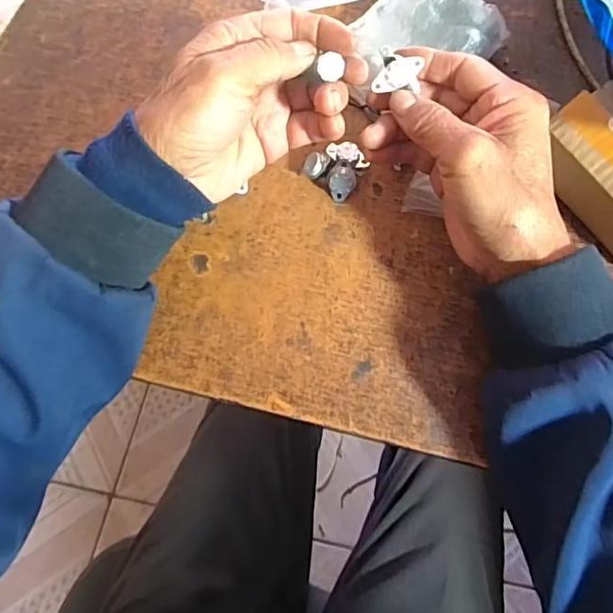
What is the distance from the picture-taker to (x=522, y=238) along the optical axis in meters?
0.26

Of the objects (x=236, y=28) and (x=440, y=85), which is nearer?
(x=236, y=28)

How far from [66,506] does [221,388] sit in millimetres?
944

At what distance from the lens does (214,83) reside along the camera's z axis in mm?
249

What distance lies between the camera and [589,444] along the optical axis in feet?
0.85

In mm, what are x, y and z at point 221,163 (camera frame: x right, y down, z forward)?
(-48, -83, 293)

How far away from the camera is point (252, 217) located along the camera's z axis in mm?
362

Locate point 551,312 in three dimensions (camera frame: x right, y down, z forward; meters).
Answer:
(0.121, 0.001, 0.264)

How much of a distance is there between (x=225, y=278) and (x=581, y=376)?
212mm

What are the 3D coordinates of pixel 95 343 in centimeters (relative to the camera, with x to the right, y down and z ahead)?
(-11.1, 1.5, 30.6)

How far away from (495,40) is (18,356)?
366 mm

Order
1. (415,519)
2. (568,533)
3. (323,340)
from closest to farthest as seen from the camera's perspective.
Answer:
(568,533)
(323,340)
(415,519)

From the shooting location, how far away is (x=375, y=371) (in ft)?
1.11

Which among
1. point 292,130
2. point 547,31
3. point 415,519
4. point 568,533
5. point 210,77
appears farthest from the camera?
point 415,519

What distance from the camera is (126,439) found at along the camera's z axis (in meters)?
1.18

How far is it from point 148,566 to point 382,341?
1.293 ft

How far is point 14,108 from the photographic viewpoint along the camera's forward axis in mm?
386

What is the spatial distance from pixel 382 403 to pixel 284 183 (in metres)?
0.16

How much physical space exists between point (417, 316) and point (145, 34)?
304mm

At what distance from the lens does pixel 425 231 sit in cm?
35.6

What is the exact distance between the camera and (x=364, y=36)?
375mm

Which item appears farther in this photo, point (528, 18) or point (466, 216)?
point (528, 18)

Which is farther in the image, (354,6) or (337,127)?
(354,6)
